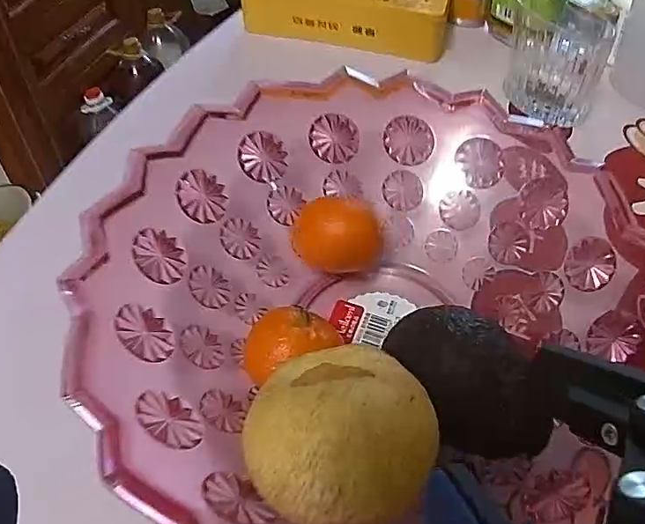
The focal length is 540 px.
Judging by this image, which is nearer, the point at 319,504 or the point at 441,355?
the point at 319,504

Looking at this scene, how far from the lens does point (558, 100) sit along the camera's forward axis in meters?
0.391

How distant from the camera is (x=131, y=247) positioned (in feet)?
0.776

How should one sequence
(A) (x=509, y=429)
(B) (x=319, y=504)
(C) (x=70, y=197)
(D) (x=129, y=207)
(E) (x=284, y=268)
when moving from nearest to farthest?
1. (B) (x=319, y=504)
2. (A) (x=509, y=429)
3. (D) (x=129, y=207)
4. (E) (x=284, y=268)
5. (C) (x=70, y=197)

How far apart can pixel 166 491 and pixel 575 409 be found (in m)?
0.126

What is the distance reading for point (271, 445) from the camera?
0.163 metres

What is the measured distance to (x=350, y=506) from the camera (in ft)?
0.505

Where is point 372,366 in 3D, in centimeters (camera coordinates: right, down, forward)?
(1.7, 3.4, 17.6)

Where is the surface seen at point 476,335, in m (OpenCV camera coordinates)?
(0.062, 0.027, 0.209)

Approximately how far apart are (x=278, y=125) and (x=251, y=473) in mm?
193

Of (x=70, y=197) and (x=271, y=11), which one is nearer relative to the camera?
(x=70, y=197)

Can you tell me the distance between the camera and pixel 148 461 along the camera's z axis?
0.168 meters

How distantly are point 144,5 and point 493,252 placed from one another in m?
1.469

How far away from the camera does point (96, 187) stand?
337 millimetres

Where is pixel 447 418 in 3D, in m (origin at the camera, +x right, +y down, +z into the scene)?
(0.050, 0.059, 0.201)

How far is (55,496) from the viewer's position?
210mm

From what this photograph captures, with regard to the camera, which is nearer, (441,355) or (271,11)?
(441,355)

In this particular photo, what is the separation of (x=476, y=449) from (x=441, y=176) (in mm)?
158

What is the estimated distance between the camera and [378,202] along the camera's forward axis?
0.306 metres

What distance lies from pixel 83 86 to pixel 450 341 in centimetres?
133.2

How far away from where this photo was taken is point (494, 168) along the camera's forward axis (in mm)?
293

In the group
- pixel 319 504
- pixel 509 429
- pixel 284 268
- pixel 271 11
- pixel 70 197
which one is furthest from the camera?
pixel 271 11

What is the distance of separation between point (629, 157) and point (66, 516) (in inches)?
17.90
